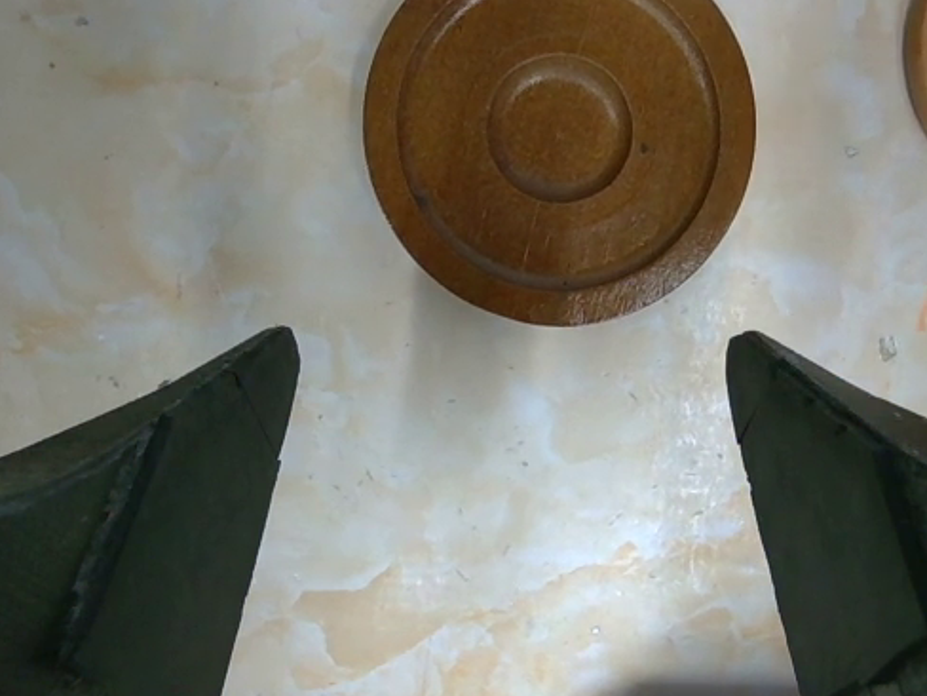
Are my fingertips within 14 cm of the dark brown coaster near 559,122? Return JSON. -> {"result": true}
